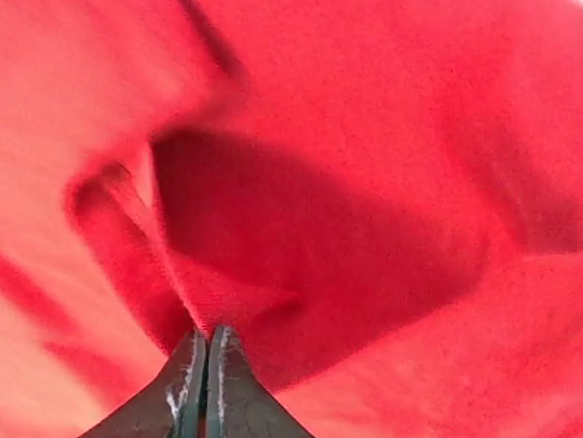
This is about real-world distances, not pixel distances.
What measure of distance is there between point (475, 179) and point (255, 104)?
7.3 centimetres

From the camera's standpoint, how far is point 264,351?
234 millimetres

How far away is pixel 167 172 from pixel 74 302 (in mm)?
102

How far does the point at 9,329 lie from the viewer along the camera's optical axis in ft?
0.994

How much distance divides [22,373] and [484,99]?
0.957 feet

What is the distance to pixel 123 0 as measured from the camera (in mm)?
187

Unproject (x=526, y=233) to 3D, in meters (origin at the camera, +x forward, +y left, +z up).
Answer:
(0.182, -0.069, -0.005)

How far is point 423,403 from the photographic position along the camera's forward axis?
9.04 inches

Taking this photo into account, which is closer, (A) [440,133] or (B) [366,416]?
(A) [440,133]

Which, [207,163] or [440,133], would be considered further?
[207,163]

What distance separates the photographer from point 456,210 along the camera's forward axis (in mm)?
189

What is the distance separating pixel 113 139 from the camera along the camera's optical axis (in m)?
0.222

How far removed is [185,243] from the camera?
226 millimetres

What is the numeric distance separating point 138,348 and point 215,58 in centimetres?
15.2

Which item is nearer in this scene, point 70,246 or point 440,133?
point 440,133

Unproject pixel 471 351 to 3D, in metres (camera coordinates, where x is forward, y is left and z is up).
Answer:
(0.208, -0.062, -0.046)

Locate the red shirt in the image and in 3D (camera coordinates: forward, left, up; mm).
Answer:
(394,127), at (183, -30, 27)

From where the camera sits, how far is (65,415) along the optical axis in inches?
13.06
